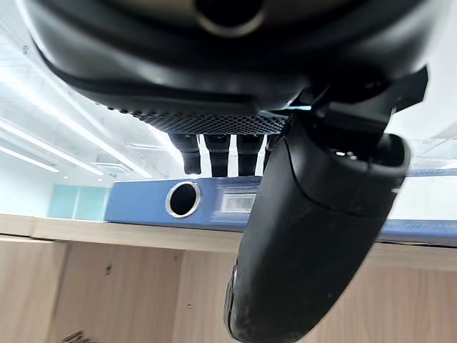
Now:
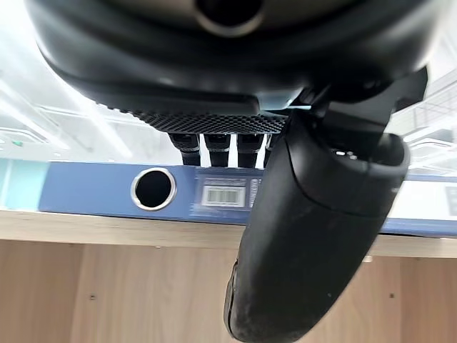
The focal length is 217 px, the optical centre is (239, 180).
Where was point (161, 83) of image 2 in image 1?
on the gripper
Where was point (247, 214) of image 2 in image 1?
hidden
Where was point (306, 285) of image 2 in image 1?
on the gripper
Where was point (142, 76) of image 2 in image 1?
on the gripper
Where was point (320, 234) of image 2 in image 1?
on the gripper
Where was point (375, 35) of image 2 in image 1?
on the gripper
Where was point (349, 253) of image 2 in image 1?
on the gripper
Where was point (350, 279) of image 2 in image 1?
on the gripper
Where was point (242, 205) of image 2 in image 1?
hidden
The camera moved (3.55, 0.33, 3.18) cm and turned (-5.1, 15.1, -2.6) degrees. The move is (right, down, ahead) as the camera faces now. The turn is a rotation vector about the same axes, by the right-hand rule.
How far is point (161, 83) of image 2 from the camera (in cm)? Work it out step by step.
Same point in image 1: it moves with the camera, so can't triangulate
Depth by eye ≈ 5.0 cm
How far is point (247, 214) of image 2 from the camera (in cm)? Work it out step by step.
Same point in image 1: hidden, so can't triangulate
Depth by eye ≈ 13.9 cm
